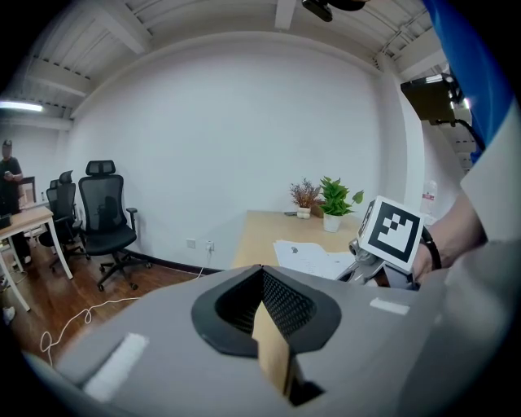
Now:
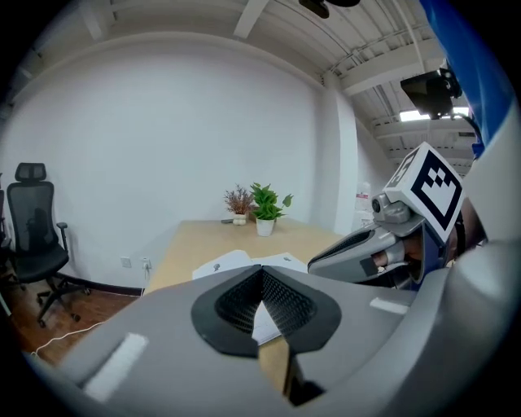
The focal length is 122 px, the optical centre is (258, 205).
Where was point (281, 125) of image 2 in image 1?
[342, 116]
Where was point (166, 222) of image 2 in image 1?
[232, 211]
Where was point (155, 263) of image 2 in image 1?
[218, 246]
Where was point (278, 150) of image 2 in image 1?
[341, 142]
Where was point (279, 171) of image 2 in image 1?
[343, 164]
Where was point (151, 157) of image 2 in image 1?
[218, 152]
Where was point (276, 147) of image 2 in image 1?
[339, 138]
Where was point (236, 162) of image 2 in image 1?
[300, 155]
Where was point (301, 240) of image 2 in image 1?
hidden
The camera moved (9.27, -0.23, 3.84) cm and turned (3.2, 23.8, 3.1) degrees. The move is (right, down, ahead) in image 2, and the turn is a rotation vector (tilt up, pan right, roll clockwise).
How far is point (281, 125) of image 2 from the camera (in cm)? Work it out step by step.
In image 1: (342, 116)
Lens distortion: too large to triangulate
Depth ≈ 114.3 cm
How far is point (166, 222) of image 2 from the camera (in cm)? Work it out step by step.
In image 1: (232, 211)
Lens distortion: too large to triangulate
Depth ≈ 81.3 cm
